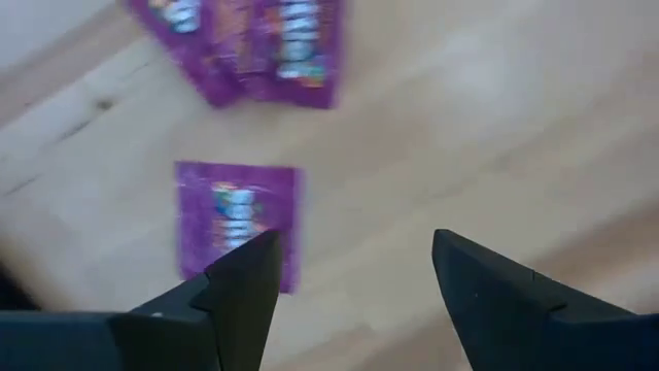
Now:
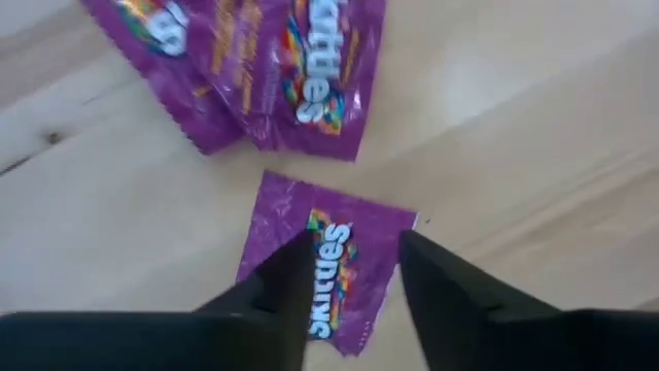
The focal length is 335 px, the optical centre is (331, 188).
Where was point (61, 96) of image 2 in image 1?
[109, 72]
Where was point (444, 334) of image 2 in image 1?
on the gripper
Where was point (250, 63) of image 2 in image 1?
[243, 34]
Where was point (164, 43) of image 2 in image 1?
[180, 24]
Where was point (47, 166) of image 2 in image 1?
[103, 127]
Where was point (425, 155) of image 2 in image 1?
[391, 99]
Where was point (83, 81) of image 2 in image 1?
[124, 60]
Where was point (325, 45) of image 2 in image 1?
[301, 15]
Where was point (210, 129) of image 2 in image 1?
[219, 87]
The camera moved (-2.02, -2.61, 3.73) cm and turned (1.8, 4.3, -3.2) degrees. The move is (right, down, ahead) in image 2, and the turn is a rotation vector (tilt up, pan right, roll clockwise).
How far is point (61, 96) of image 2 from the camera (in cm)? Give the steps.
Match in image 1: (109, 72)
Lens distortion: small
With the camera's turn undone = (109, 72) rotated by (-1.8, -4.3, 3.2) degrees = (81, 64)
Shift in y = 64 - 96 = -32 px
Pixels from centre = 64 - 188 = -124 px
Depth = (focal length × move down - pixels from centre × move ahead) / shift = (335 × (-2.61) - (-124) × 3.73) / (-32) = (-874.35 - (-462.52)) / (-32) = -411.83 / (-32) = 12.9 cm
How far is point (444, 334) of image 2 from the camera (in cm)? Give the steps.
Match in image 1: it moves with the camera, so can't triangulate
Estimated depth ≈ 7.4 cm
